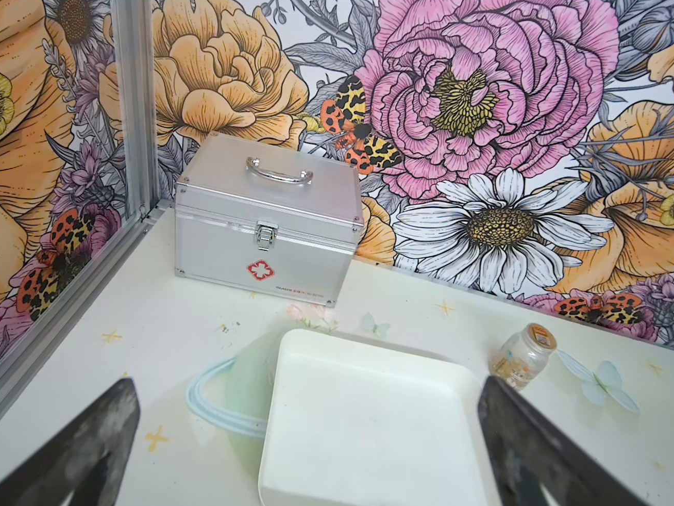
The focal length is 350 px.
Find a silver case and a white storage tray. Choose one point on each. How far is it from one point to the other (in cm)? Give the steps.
Silver case: at (232, 202), depth ≈ 45.4 cm
White storage tray: at (373, 437), depth ≈ 41.5 cm
Gap in the image plane ≈ 31.7 cm
Depth gap = 45.4 - 41.5 = 3.9 cm
Straight-line distance = √(gap in the image plane² + depth gap²) = √(31.7² + 3.9²) = 31.9 cm
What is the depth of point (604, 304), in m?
0.65
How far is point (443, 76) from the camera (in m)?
0.50
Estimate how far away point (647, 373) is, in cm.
59.3
